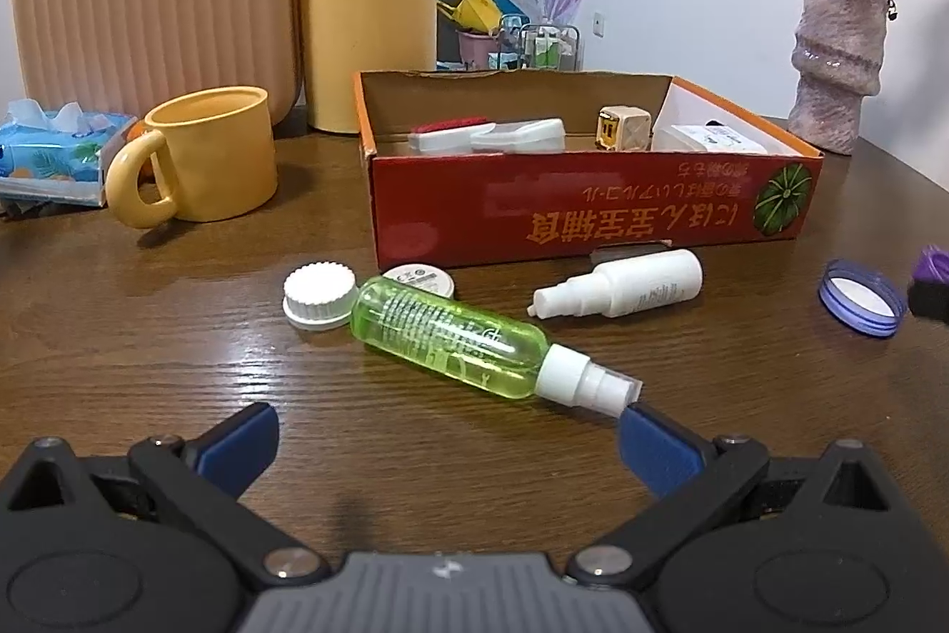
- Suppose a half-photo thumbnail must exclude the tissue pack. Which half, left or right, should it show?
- Right
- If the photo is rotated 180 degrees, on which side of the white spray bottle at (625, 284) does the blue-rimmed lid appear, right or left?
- Left
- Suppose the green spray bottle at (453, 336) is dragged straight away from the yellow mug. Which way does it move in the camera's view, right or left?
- Right
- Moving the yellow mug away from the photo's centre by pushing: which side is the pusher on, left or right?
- Right
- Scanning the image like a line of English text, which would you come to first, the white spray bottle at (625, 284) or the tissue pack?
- The tissue pack
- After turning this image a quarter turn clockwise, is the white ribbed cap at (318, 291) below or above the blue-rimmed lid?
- Above
